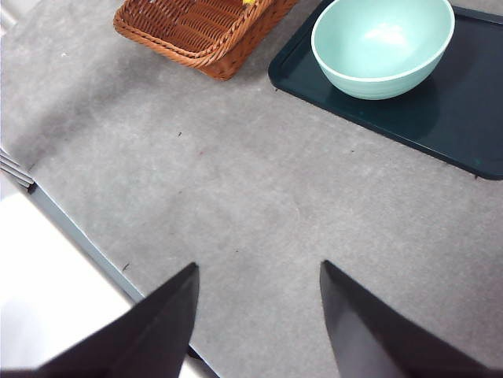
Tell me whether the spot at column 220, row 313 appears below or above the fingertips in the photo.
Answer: Below
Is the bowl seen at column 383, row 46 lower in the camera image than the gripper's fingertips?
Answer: No
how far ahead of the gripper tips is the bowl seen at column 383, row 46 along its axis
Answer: ~29 cm
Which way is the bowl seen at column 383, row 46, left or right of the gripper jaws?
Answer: Right
